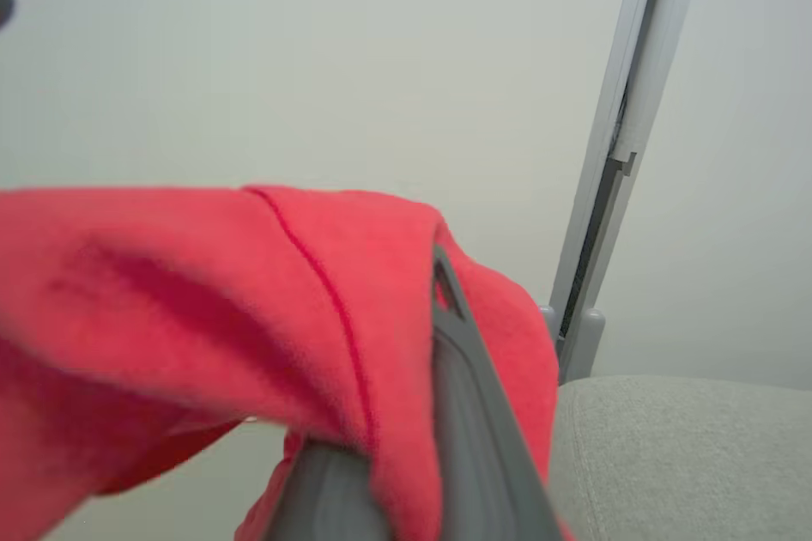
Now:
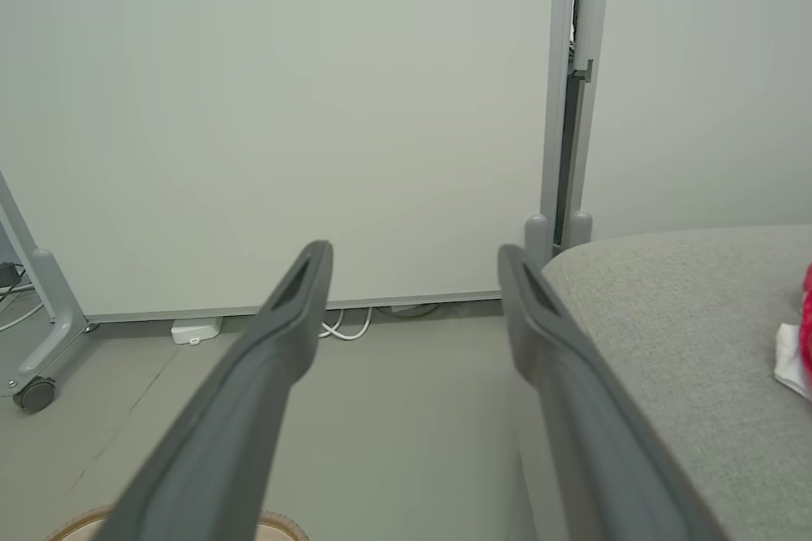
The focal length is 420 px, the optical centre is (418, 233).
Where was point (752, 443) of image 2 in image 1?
out of view
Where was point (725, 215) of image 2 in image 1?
[750, 340]
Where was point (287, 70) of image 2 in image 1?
[298, 105]
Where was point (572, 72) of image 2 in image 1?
[612, 157]
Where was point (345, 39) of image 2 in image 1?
[368, 84]
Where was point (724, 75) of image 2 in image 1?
[775, 194]
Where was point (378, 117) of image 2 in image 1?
[390, 172]
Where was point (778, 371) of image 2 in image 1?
out of view
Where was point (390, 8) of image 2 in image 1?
[423, 59]
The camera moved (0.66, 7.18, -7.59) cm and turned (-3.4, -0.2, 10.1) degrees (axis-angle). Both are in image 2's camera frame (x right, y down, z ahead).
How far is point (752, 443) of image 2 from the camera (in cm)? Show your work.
Match in image 1: out of view, so can't triangulate
Estimated depth ≈ 22.7 cm
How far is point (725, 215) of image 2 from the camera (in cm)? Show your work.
Match in image 1: (750, 340)
Lens distortion: too large to triangulate
Estimated depth ≈ 76.7 cm
